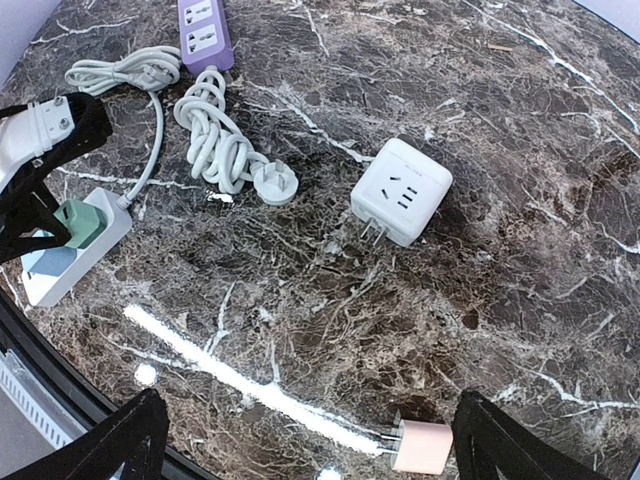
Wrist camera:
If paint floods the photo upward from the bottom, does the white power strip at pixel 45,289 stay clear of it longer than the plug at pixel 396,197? no
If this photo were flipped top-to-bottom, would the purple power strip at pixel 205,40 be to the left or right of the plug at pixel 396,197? left
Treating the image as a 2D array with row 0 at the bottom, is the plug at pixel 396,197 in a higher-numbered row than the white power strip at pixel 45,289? yes
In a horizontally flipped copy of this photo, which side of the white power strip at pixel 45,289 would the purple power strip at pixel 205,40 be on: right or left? left
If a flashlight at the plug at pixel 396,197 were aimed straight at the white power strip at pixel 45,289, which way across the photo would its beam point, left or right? left
